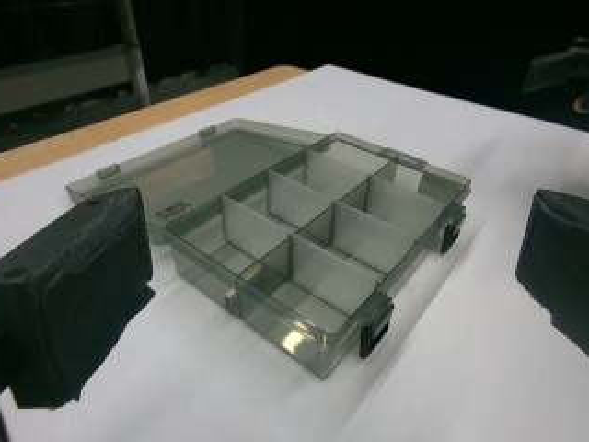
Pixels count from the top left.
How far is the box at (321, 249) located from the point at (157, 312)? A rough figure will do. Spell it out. Eleven centimetres
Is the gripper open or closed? It is open.
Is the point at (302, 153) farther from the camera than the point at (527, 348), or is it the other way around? The point at (302, 153)
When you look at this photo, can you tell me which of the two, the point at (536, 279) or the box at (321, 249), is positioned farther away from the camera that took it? The box at (321, 249)
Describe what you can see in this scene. An open, see-through grey plastic organizer with dividers sits on a white surface, its lid folded back flat. Dark gripper fingers show at the left and right edges. The background is mostly dark, with a strip of light wood along the far edge of the surface.
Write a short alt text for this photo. An open, translucent compartment case lies on a white surface between two dark gripper fingers.
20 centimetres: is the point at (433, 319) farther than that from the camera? Yes
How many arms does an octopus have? An octopus has eight arms.
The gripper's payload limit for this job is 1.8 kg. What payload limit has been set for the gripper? The payload limit is 1.8 kg.
